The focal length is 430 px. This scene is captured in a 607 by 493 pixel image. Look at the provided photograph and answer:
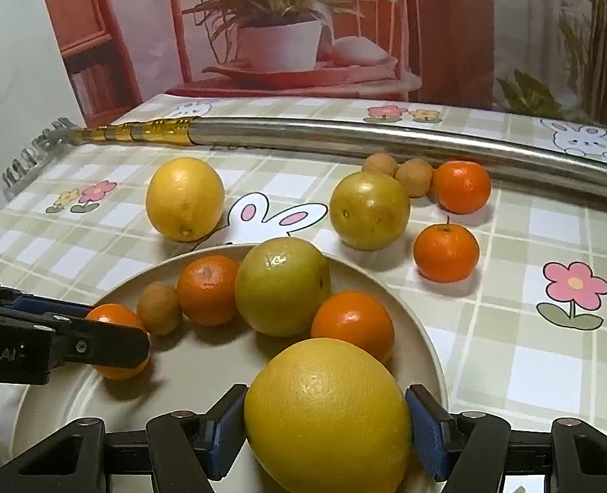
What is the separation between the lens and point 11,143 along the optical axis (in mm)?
1141

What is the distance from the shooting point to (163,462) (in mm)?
73

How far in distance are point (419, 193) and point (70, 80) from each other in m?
0.937

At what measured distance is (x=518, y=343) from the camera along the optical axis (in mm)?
199

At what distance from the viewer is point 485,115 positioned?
42.8cm

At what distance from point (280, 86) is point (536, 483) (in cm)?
73.0

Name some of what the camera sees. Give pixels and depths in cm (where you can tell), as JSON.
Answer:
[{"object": "small orange", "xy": [114, 320]}, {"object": "beige plate", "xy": [407, 316], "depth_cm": 19.1}, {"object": "green-yellow fruit", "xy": [282, 287], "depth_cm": 19.5}, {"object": "big yellow lemon", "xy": [328, 427], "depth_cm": 10.6}]

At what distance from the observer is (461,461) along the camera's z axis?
7.1cm

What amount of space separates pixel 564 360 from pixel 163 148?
0.438m

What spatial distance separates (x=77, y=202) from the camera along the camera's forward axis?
411 mm

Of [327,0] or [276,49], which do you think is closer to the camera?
[327,0]

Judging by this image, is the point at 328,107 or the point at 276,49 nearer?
the point at 328,107

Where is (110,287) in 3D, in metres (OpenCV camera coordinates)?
(-0.139, 0.026, 0.291)

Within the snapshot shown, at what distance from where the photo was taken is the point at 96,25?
0.754 m

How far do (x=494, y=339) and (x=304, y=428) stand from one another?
13.8 cm

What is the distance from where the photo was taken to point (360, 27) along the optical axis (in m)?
0.627

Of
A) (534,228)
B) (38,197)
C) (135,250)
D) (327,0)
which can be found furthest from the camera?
(327,0)

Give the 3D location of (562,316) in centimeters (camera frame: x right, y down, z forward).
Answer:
(14.1, 3.5, 20.6)
